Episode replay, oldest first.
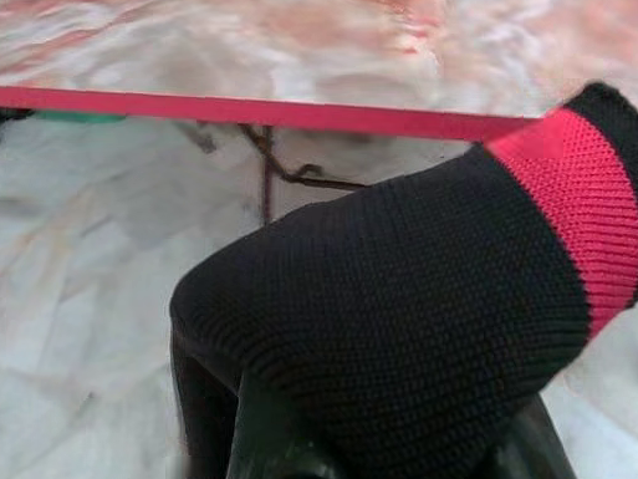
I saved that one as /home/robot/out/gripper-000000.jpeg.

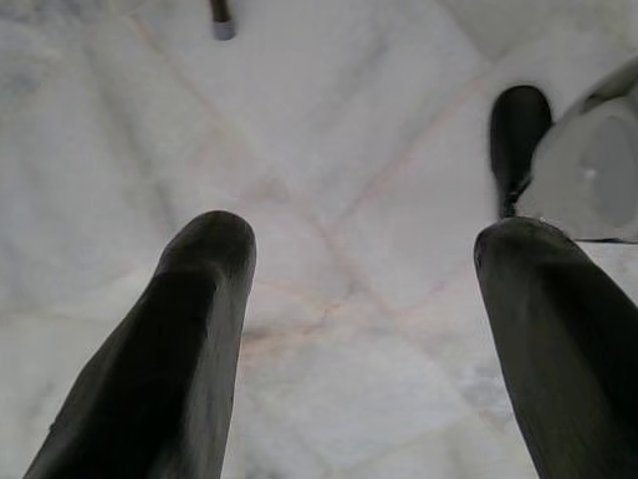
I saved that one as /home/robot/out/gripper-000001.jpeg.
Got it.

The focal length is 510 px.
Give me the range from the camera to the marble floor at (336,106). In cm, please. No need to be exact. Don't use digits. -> Sixty centimetres.
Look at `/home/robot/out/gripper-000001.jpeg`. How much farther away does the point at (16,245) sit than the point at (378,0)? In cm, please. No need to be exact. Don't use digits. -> Seventeen centimetres.
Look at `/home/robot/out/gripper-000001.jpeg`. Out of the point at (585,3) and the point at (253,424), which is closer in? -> The point at (585,3).
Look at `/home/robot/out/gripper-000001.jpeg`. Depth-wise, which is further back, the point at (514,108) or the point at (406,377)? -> The point at (406,377).
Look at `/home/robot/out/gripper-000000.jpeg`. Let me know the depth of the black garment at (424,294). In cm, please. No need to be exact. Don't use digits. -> Six centimetres.
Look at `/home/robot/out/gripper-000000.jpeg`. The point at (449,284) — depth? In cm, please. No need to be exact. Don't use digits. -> Six centimetres.
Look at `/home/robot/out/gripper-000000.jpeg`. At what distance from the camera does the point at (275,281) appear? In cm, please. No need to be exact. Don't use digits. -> Seven centimetres.
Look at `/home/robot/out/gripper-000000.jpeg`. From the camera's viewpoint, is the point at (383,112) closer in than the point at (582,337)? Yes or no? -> No.
